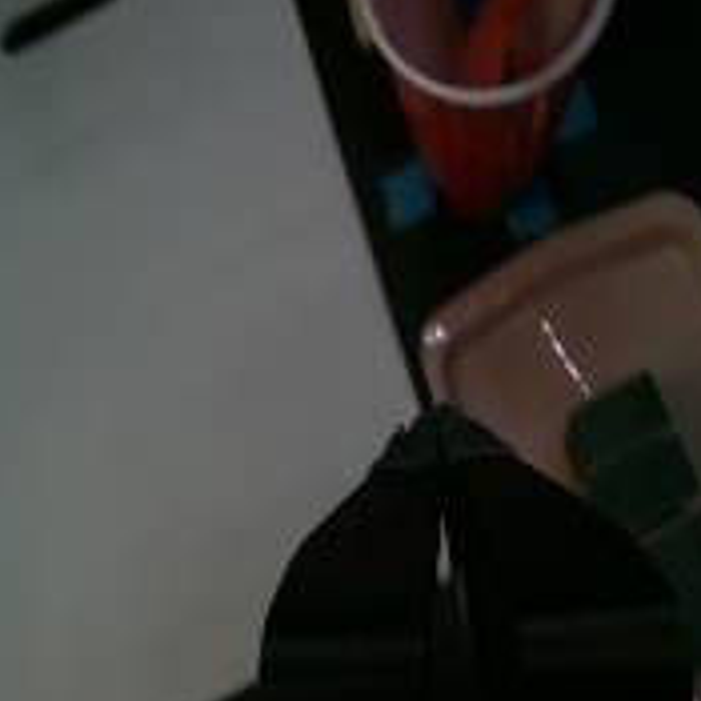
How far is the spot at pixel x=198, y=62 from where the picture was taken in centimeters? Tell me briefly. 35.7 cm, roughly.
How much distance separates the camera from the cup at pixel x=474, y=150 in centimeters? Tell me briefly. 25.4 cm from the camera.
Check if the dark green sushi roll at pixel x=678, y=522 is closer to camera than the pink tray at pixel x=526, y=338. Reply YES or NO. YES
